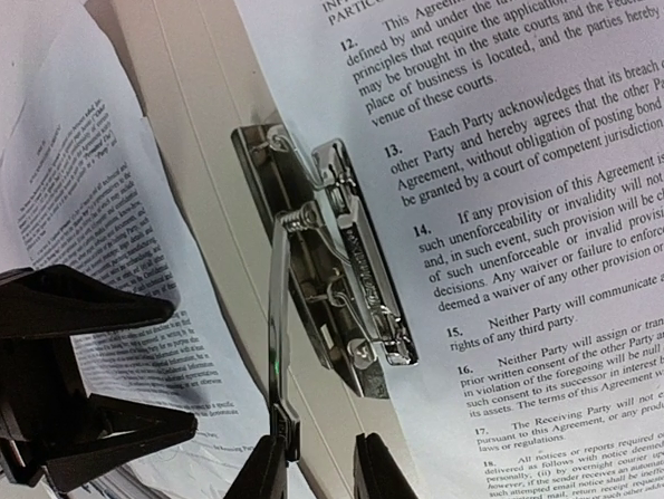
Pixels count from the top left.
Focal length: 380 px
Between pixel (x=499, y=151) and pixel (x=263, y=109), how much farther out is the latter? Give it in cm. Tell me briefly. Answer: 2.5 cm farther.
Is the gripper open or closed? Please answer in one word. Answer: Open
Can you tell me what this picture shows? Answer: A shiny metal lever mechanism on a beige backing sits between sheets of printed text, with black gripper fingers reaching in from the edges.
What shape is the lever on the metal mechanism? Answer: It is a long, thin, slightly bent bar.
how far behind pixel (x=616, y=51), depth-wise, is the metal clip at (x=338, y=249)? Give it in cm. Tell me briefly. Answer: The metal clip at (x=338, y=249) is farther by 4.8 cm.
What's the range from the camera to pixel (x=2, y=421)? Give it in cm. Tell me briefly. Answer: About 11.5 cm.
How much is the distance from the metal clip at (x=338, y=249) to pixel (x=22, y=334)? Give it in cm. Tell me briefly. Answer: It comes to 13.1 cm.
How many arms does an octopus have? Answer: An octopus has eight arms.
